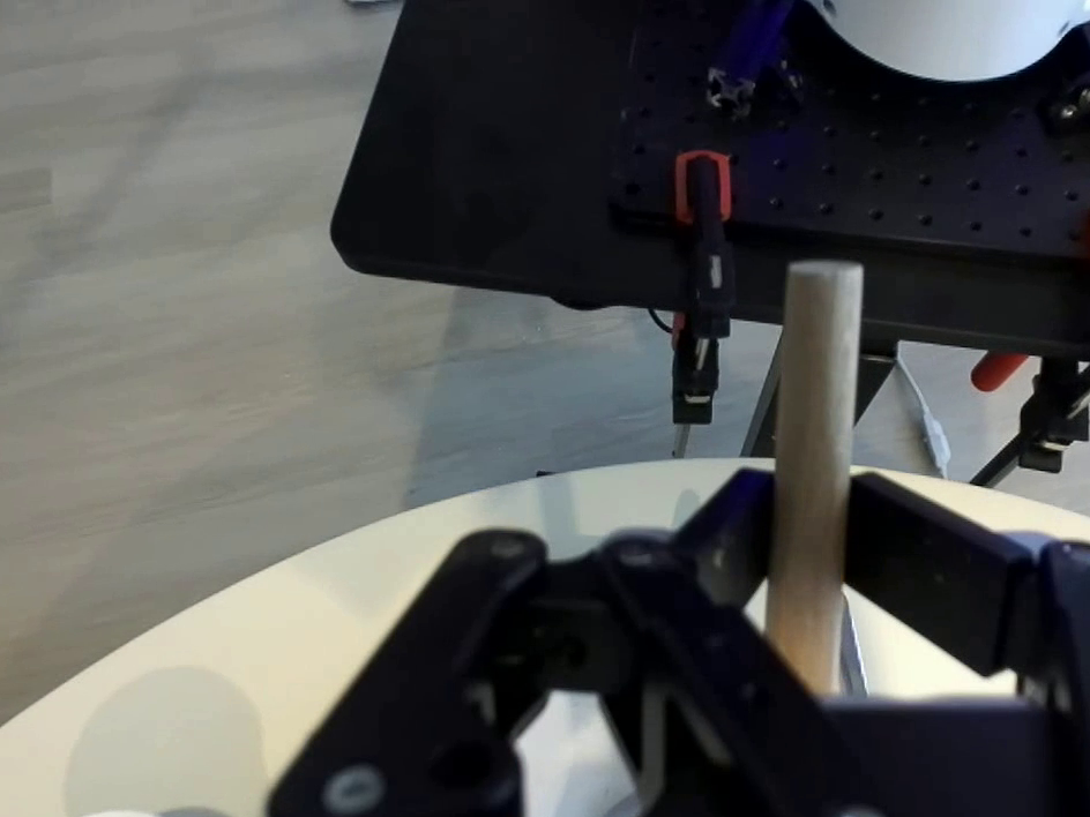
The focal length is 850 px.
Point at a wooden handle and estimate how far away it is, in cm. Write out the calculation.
Position in the image: (825, 284)
Endpoints: (775, 474), (848, 479)
Size in pixels = √((848 − 775)² + (479 − 474)²) = 73 px
Real size ≈ 1.3 cm
Distance = focal length × real size ÷ size in pixels = 850 × 1.3 ÷ 73 = 15.1 cm
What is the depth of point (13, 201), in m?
1.413
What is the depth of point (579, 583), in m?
0.117
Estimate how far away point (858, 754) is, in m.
0.077
